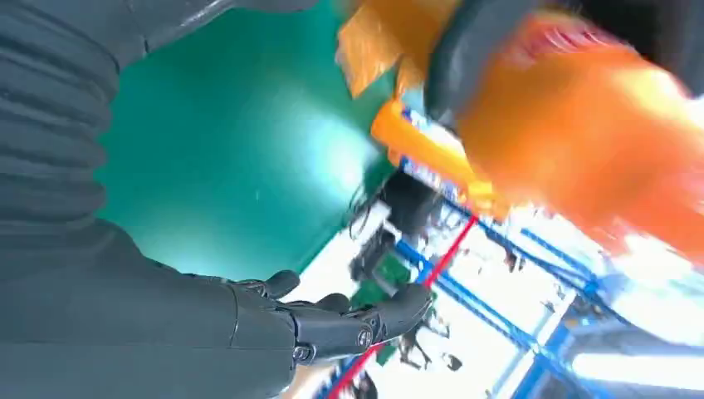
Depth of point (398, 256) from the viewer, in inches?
It's roughly 93.1 inches from the lens.

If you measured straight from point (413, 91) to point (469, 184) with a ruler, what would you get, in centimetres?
My estimate is 19.7 centimetres.

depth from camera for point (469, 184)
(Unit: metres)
About 0.560 metres.

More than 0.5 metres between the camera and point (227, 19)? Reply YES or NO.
NO.

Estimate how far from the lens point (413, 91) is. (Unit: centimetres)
Maybe 63.3 centimetres.

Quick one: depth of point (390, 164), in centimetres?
Roughly 75.9 centimetres from the viewpoint.

